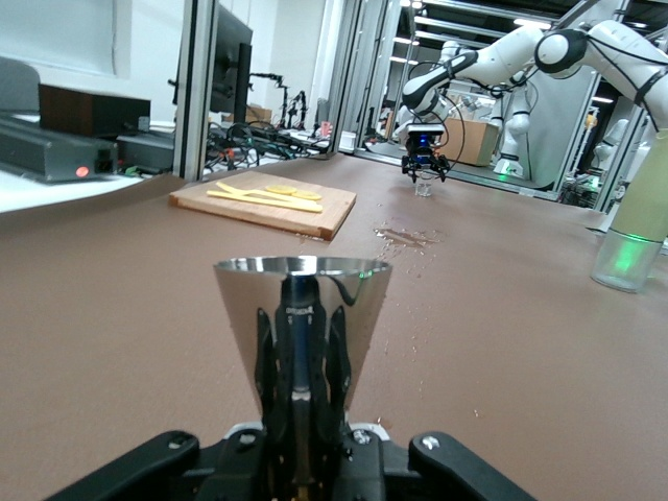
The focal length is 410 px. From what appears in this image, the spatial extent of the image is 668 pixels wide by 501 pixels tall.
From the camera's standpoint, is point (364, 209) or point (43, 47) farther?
point (43, 47)

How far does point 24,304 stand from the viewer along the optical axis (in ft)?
0.917

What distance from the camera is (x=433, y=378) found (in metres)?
0.293

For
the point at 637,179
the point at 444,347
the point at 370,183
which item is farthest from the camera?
the point at 370,183

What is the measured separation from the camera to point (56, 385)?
0.216 m

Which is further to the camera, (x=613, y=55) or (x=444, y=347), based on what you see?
(x=613, y=55)

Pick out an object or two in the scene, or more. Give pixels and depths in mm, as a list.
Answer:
- cup (304,328): 100 mm

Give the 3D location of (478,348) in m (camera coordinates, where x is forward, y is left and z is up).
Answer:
(0.350, -0.122, -0.081)

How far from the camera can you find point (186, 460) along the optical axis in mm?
112

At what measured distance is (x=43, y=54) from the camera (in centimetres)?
225.9

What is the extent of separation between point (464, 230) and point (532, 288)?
0.936 feet

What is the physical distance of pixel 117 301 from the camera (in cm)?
30.8

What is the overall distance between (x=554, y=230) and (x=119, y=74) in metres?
2.904

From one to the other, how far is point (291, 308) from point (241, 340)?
1.9cm

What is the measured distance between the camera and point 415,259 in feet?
1.836

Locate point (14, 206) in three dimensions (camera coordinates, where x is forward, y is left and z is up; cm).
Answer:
(46.6, 37.6, 5.7)

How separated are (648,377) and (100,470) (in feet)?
1.414

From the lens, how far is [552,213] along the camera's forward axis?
1347 mm
